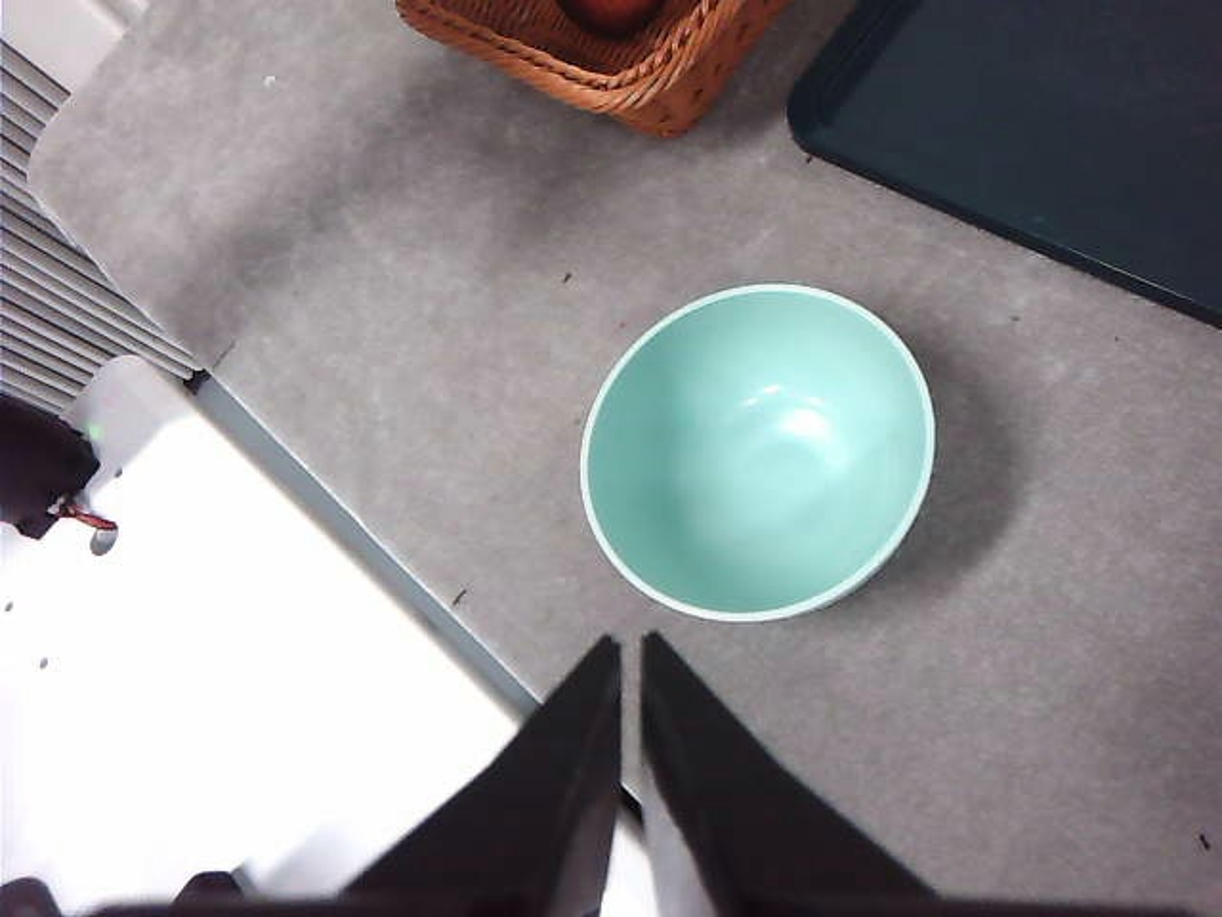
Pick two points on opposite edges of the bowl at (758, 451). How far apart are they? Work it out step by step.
True size ≈ 11.5 cm
Edge pixels: (581, 452), (932, 452)
Apparent size = 932 - 581 = 351 px
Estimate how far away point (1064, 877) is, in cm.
25.9
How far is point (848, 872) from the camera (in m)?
0.069
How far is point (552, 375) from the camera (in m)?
0.394
